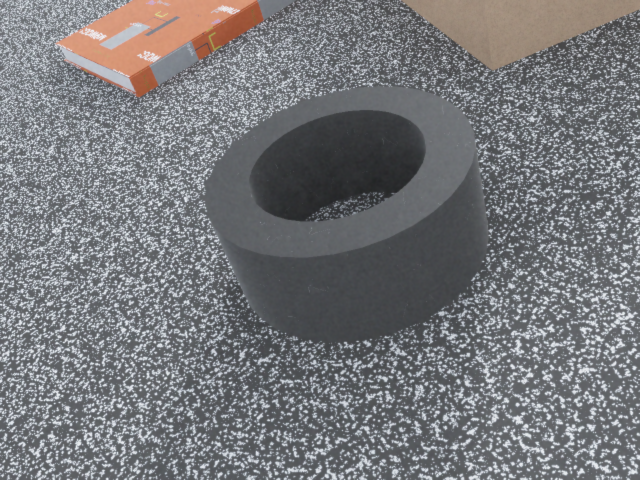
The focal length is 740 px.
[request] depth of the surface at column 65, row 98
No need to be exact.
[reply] Around 54 cm
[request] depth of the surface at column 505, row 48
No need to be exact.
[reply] Around 41 cm
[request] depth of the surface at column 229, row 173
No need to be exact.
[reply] Around 32 cm
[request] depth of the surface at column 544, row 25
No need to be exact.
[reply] Around 41 cm
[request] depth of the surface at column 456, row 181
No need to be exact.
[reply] Around 28 cm
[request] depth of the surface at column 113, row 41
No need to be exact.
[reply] Around 56 cm
